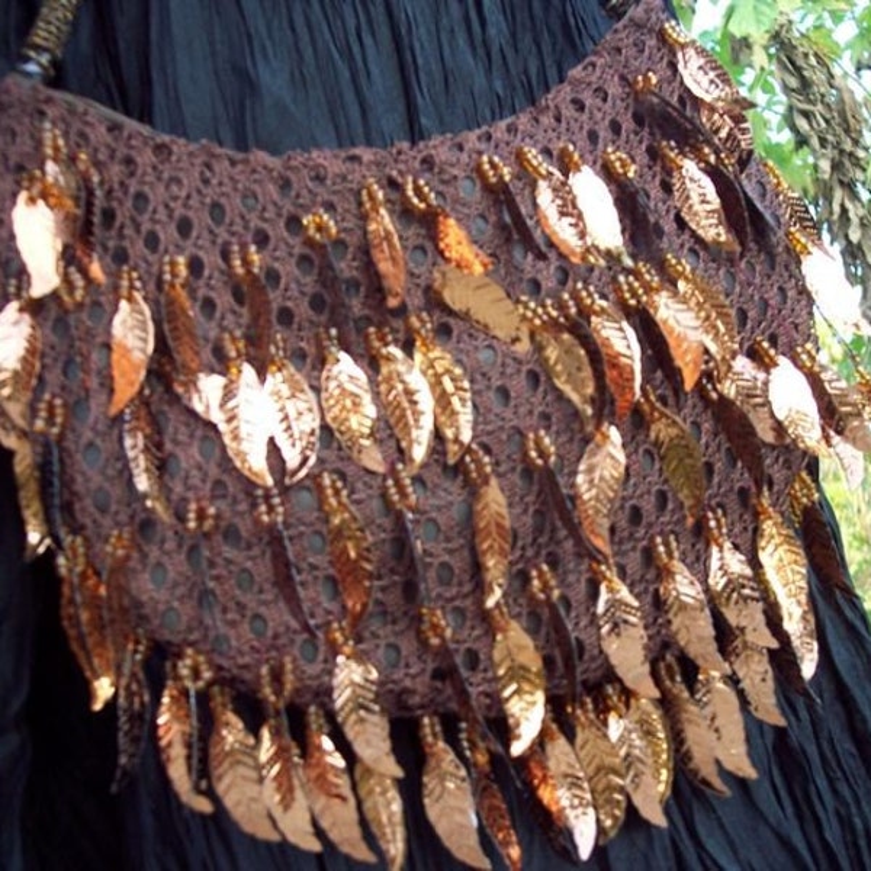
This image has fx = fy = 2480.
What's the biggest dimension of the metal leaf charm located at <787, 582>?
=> 50 millimetres.
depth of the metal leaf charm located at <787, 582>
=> 665 millimetres.
